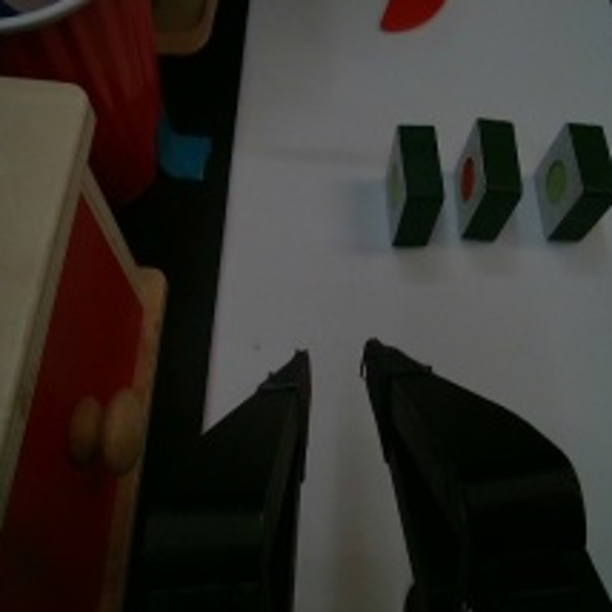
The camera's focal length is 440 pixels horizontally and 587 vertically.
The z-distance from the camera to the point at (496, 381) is twenty-two centimetres.
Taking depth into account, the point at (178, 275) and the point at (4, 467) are thirteen centimetres apart.
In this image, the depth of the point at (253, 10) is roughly twenty-nine centimetres.
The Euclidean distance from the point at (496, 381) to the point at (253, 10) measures twenty-three centimetres.
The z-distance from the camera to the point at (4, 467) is eleven centimetres.
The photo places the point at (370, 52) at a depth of twenty-eight centimetres.
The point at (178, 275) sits twenty-three centimetres from the camera.
